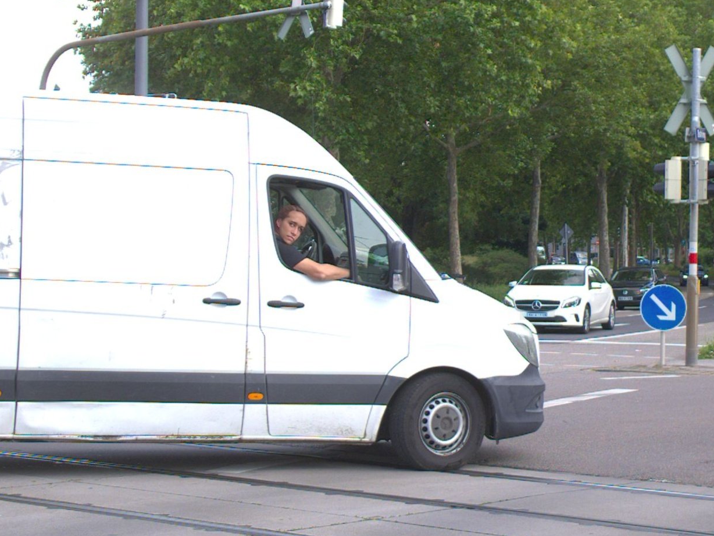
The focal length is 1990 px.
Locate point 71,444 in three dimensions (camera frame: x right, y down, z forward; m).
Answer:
(-1.87, 1.15, 13.08)

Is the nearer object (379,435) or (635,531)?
(635,531)

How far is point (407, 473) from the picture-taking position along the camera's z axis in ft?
44.7

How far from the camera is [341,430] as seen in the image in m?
13.5

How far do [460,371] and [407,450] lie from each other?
0.65 metres

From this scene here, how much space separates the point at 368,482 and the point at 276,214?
1.91 metres

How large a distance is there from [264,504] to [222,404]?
3.63ft

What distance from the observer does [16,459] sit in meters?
14.4

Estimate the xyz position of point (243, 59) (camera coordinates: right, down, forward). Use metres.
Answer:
(-2.59, -4.73, 45.53)

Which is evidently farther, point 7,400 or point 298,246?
point 298,246

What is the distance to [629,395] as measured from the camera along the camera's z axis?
2064 cm

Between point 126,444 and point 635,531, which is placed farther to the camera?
point 126,444

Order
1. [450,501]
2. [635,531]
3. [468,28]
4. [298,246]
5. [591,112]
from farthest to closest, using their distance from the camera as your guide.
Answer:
1. [591,112]
2. [468,28]
3. [298,246]
4. [450,501]
5. [635,531]

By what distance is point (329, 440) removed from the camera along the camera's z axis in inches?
531

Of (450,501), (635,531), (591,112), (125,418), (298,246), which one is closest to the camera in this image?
(635,531)

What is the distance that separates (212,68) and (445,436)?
3256 centimetres

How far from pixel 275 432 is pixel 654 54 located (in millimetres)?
49591

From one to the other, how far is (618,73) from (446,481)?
49.4m

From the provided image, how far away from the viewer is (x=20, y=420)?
42.4ft

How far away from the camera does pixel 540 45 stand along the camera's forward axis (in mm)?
49502

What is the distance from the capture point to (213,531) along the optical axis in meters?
10.8

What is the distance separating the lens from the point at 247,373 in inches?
524

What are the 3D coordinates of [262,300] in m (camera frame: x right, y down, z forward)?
(-0.63, 0.21, 13.31)
